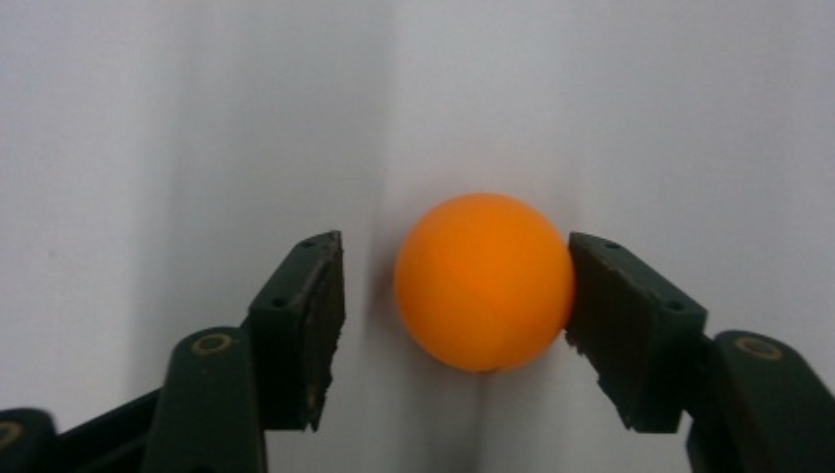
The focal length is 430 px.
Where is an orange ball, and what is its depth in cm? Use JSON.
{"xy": [483, 282], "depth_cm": 8.6}
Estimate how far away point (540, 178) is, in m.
0.122
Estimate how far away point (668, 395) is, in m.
0.069
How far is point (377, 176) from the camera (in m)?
0.125
